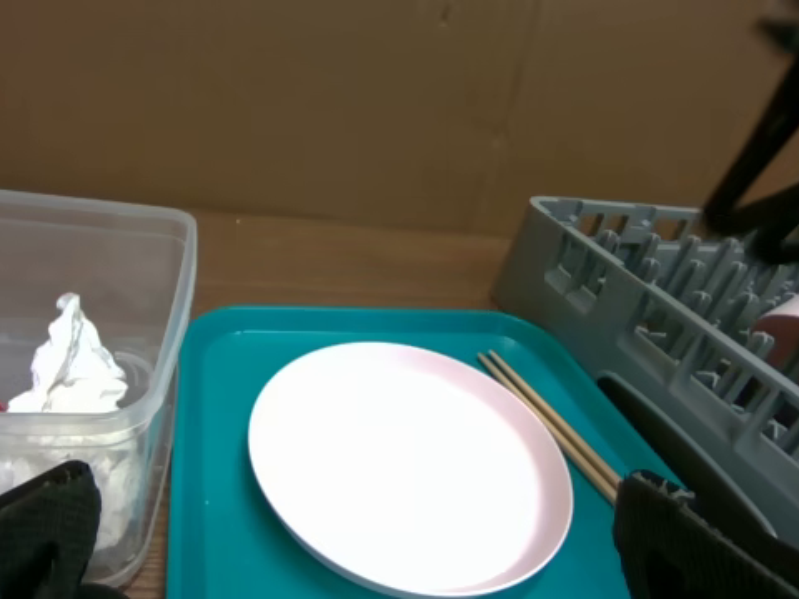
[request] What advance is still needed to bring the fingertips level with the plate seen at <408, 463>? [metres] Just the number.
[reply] 0.176
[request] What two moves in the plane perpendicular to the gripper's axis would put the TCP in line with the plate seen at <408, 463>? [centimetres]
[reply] right by 3.0, down by 15.6
